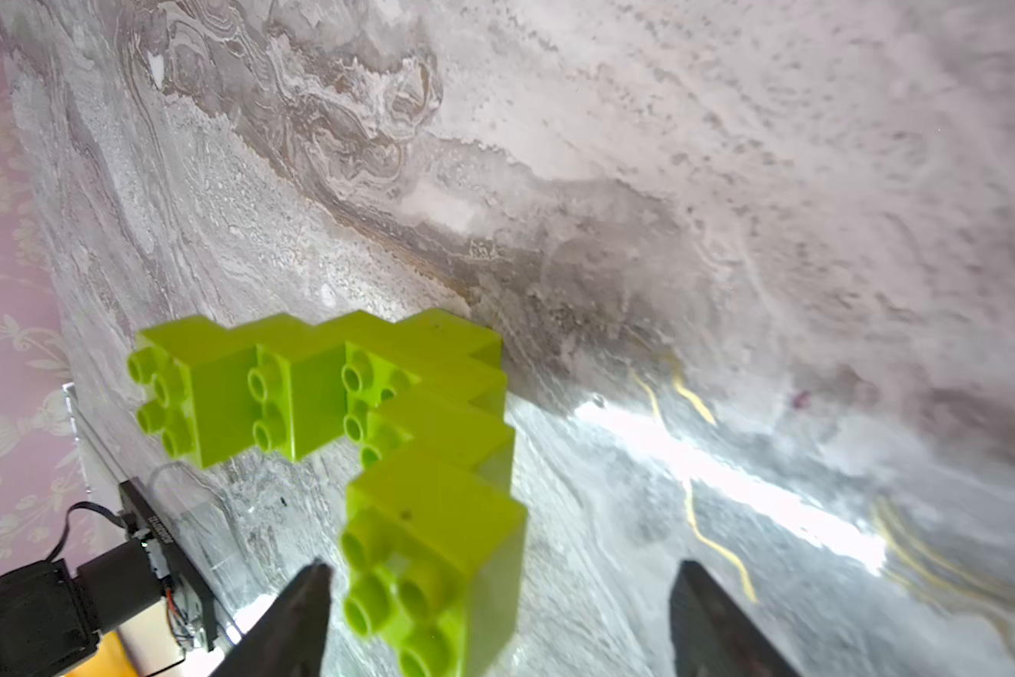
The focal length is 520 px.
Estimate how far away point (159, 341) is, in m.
0.150
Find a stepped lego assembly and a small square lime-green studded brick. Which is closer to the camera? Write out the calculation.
Stepped lego assembly: pixel (278, 382), depth ≈ 14.8 cm
Small square lime-green studded brick: pixel (432, 540), depth ≈ 9.7 cm
Comparison: 9.7 < 14.8
Answer: small square lime-green studded brick
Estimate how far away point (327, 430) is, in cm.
16.0
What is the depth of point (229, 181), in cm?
26.9
